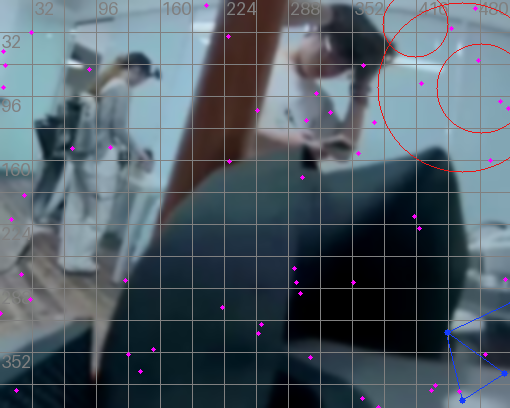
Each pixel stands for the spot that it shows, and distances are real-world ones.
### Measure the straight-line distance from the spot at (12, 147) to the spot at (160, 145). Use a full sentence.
Measured in 3D, the distance from the spot at (12, 147) to the spot at (160, 145) is 2.32 m.

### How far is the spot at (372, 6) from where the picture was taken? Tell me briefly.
The spot at (372, 6) sits 2.06 m from the camera.

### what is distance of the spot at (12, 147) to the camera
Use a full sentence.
The spot at (12, 147) appears at a camera distance of 2.92 m.

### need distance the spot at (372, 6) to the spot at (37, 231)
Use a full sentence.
A straight line from the spot at (372, 6) to the spot at (37, 231) would be 3.39 m long.

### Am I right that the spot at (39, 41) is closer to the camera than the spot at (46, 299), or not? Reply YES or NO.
NO

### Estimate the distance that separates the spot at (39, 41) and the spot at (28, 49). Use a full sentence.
Measured point to point, the spot at (39, 41) and the spot at (28, 49) are 0.21 m apart.

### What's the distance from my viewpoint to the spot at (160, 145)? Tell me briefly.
The spot at (160, 145) sits 2.66 m from the camera.

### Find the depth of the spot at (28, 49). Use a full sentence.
In this image, the depth of the spot at (28, 49) is roughly 2.68 m.

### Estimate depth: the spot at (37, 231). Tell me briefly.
The spot at (37, 231) sits 2.08 m from the camera.

